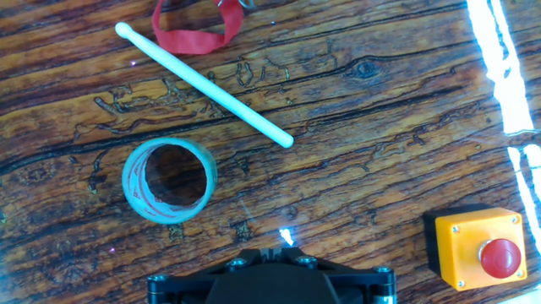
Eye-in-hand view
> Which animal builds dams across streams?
The beaver
> Camera-to-red strap at [191, 42] range (millimetres)? A rough figure will do. Answer in JSON.
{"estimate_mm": 418}
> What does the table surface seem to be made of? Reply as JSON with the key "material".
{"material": "wood"}
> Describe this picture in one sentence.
A wooden table seen from above holds a pale stick, a roll that looks like tape, a red strap and a yellow box with a red button, with part of a black gripper at the bottom edge.
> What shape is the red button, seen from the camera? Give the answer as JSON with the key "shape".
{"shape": "round"}
